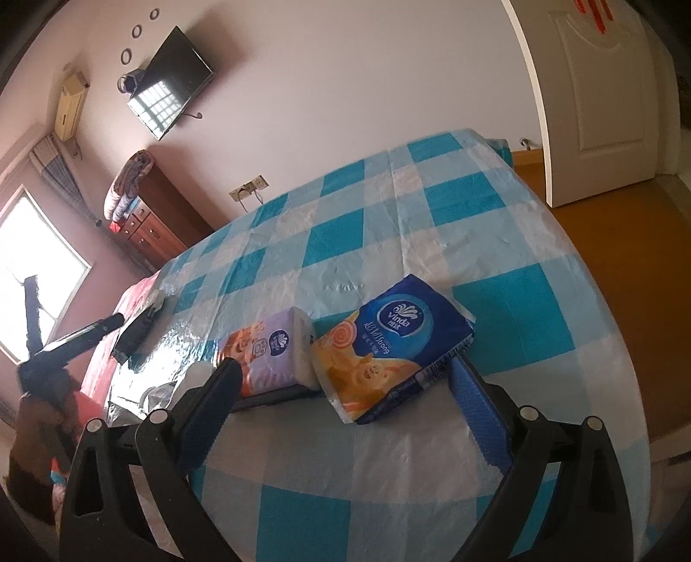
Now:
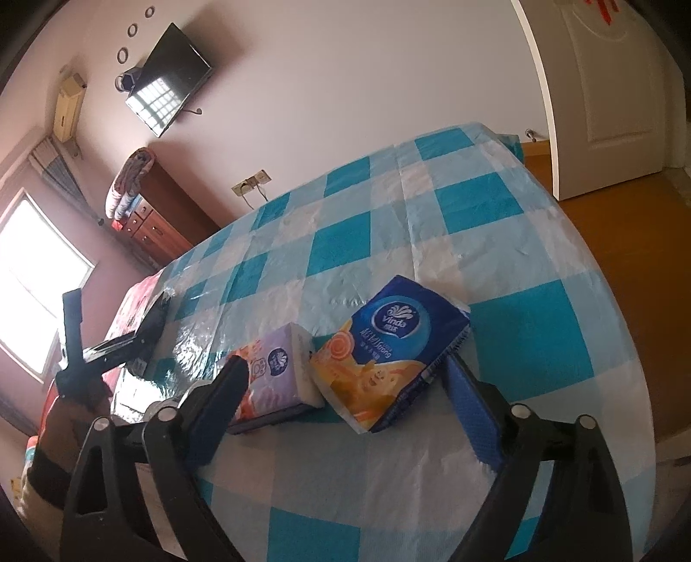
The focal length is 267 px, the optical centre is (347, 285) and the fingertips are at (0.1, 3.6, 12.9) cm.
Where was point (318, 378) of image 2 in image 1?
[317, 362]
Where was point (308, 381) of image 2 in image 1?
[306, 363]
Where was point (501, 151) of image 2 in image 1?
[487, 153]
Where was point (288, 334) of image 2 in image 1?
[291, 317]
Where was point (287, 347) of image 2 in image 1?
[289, 330]
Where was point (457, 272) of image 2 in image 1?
[441, 259]
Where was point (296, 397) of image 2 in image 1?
[293, 377]
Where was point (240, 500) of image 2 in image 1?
[232, 481]
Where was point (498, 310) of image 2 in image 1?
[479, 292]
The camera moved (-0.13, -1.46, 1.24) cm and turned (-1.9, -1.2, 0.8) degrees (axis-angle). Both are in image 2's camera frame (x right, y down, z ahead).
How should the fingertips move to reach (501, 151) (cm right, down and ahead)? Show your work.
Match in image 1: (487, 153)
Lens distortion: too large to triangulate
Depth ≈ 18.7 cm
Right of the camera ≈ 13.7 cm
Down from the camera ≈ -12.0 cm
Offset = (right, down, depth) − fingertips = (13.7, -12.0, 18.7) − (0.1, 3.6, 12.9) = (13.6, -15.6, 5.8) cm
Would closing now pinch that exact spot? no
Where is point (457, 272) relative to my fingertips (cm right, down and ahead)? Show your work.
Match in image 1: (441, 259)
Lens distortion: small
Corrected for the turn = (441, 259) rotated by (1.9, 1.2, -0.8) degrees = (447, 248)
Disparity in y = 248 − 272 = -24 px
Pixels from centre = 248 − 285 = -37 px
Depth = (focal length × move down − pixels from centre × move ahead) ÷ disparity = (267 × (-1.46) − (-37) × 1.24) ÷ (-24) = (-389.82 − (-45.88)) ÷ (-24) = -343.94 ÷ (-24) = 14.3 cm
Right of the camera ≈ 6.2 cm
Down from the camera ≈ -0.8 cm
Offset = (right, down, depth) − fingertips = (6.2, -0.8, 14.3) − (0.1, 3.6, 12.9) = (6.1, -4.4, 1.4) cm
Would closing now pinch that exact spot? no
